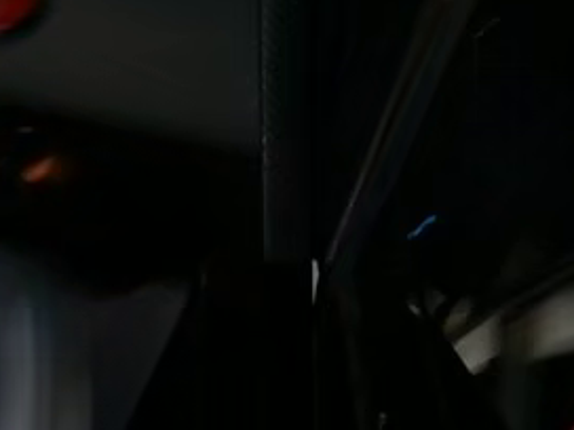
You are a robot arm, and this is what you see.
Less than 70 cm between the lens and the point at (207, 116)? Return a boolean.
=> True
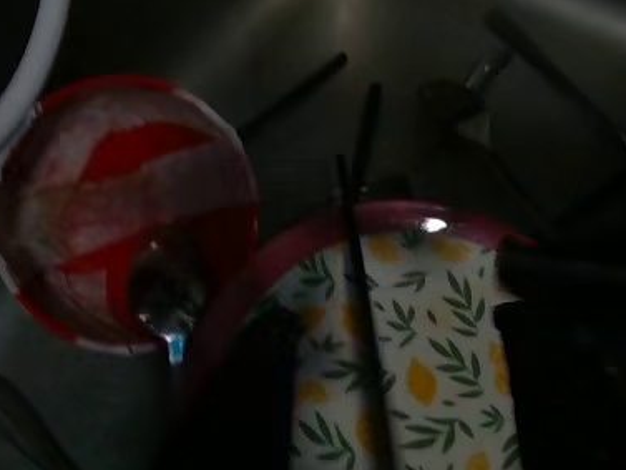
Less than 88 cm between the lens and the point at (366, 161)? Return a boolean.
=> True
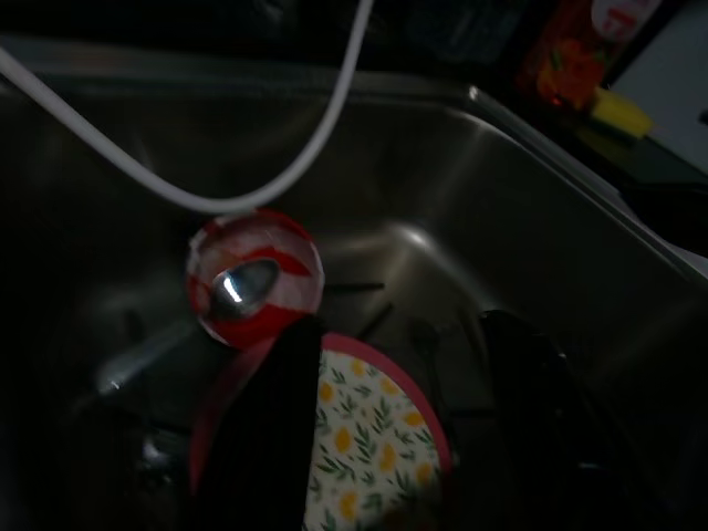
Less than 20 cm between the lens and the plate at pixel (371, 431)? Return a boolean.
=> False
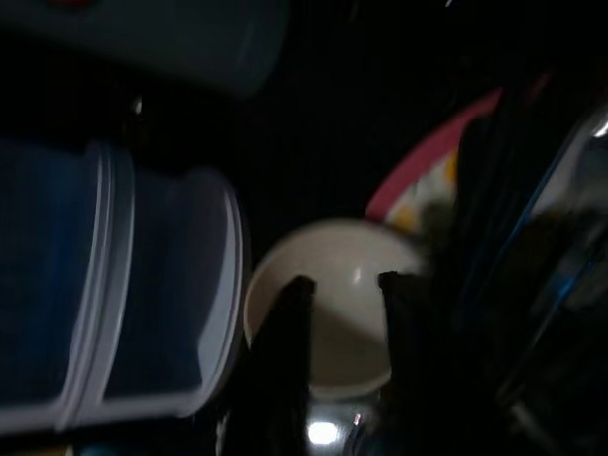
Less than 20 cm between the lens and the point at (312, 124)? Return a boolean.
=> False
